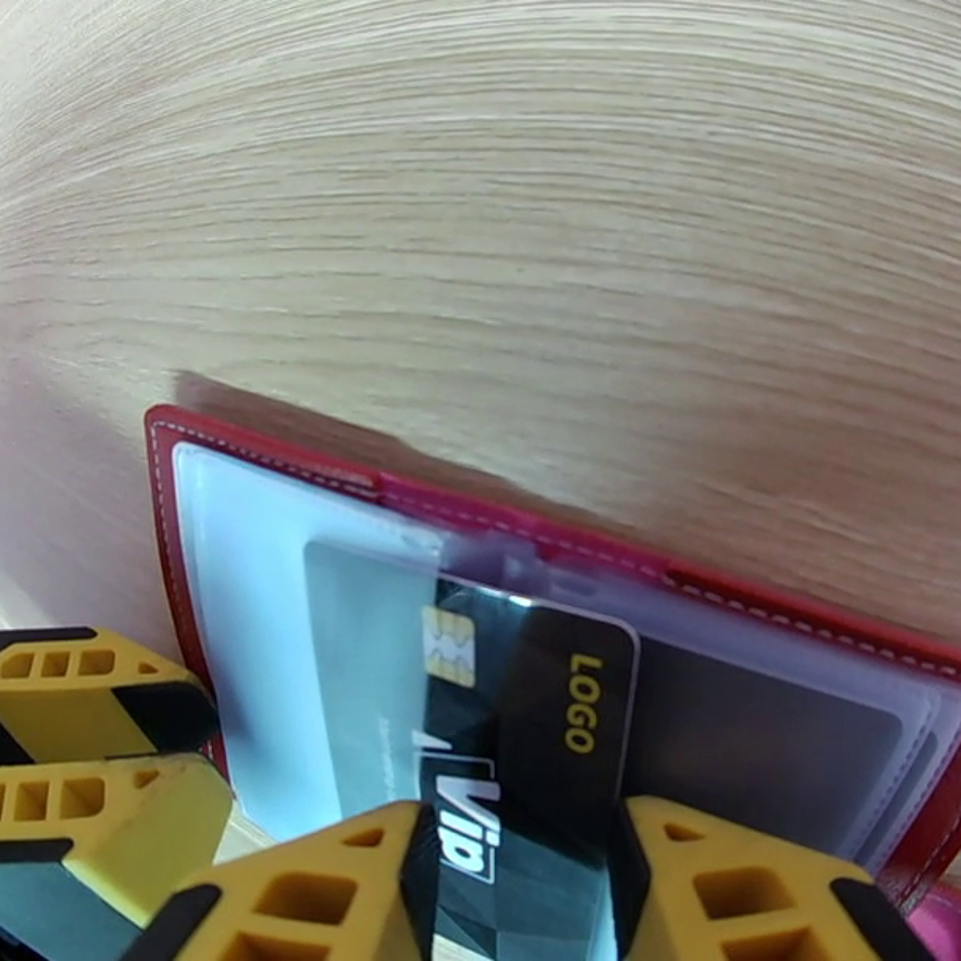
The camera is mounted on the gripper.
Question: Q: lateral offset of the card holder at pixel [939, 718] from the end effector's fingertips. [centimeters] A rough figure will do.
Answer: 5 cm right

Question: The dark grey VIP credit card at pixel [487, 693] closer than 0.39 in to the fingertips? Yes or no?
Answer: no

